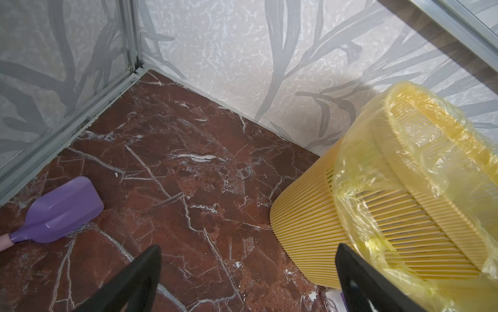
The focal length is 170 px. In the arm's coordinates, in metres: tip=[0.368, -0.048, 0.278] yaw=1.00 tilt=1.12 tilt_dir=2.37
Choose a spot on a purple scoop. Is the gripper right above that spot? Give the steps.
Purple scoop: pixel (71, 205)
Going straight down, the gripper lands at: (184, 279)
Gap right in the picture ≈ -0.187 m
Gap up in the picture ≈ 0.086 m
Picture right, in the arm's axes = (cos(yaw), sin(yaw)) = (cos(1.00), sin(1.00)) = (0.540, 0.841)
Picture up, in the arm's axes = (-sin(yaw), cos(yaw)) = (-0.841, 0.540)
Move = gap right × picture right + gap up × picture up = -0.187 × (0.540, 0.841) + 0.086 × (-0.841, 0.540) = (-0.173, -0.111) m
Goal = tip + move = (0.368, -0.048) + (-0.173, -0.111) = (0.195, -0.159) m
Distance to move = √((-0.173)² + (-0.111)²) = 0.206 m
Lined up (within 0.02 m)? 0.206 ≥ 0.02, so no
